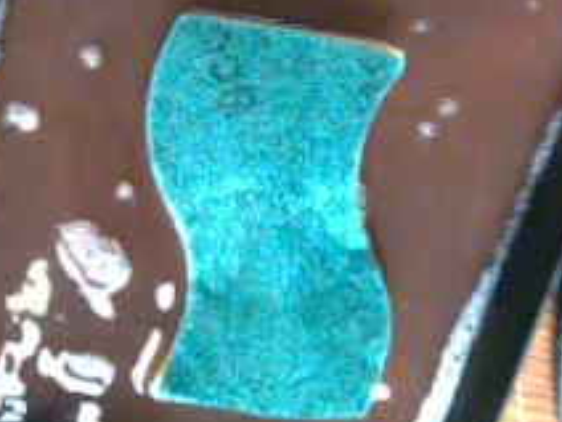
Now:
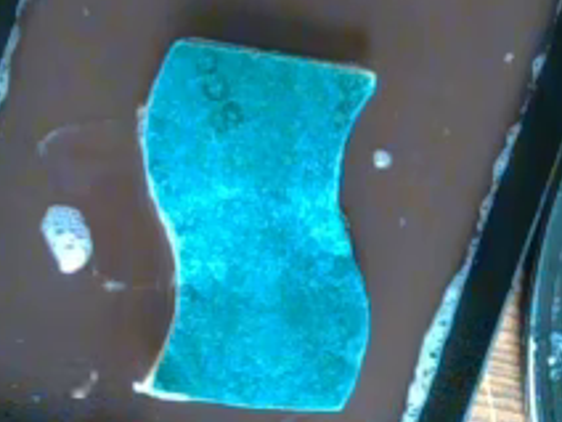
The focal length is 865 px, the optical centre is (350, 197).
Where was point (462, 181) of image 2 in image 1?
[498, 168]
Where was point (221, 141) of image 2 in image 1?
[231, 128]
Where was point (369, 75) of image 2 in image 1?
[398, 54]
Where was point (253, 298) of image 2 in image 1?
[266, 298]
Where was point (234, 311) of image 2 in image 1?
[247, 312]
